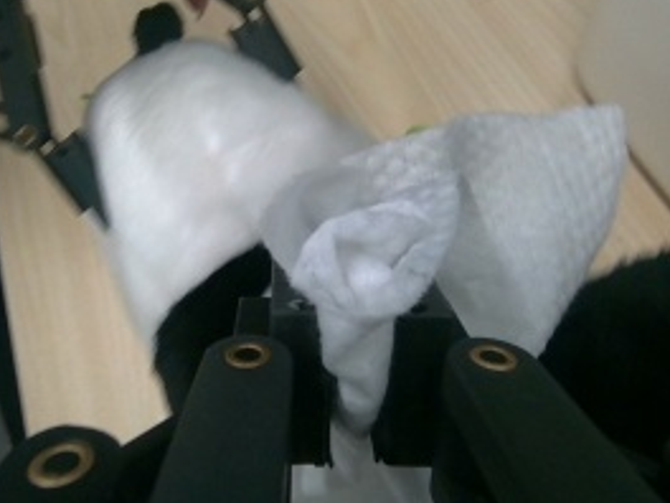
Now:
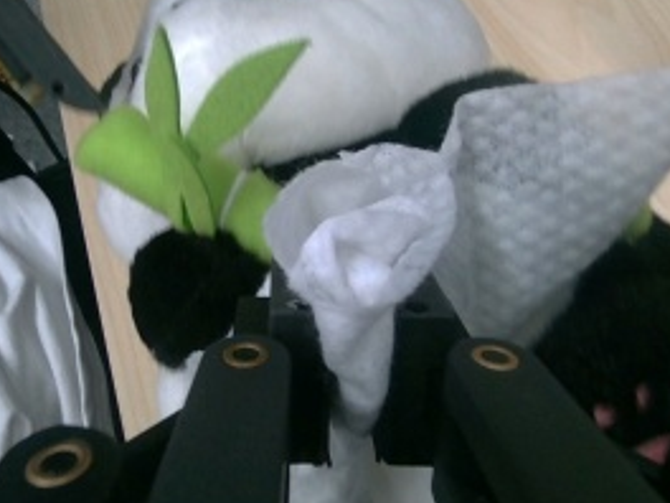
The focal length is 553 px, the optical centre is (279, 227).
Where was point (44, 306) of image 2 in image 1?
out of view
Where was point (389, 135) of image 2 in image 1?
hidden
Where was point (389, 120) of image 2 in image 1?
hidden
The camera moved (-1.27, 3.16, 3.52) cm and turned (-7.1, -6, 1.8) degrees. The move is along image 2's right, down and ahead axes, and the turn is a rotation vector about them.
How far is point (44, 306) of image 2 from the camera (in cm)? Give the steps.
Same point in image 1: out of view, so can't triangulate
Depth by eye: about 33.6 cm
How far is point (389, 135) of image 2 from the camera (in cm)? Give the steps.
Same point in image 1: hidden, so can't triangulate
Depth by eye: about 14.6 cm
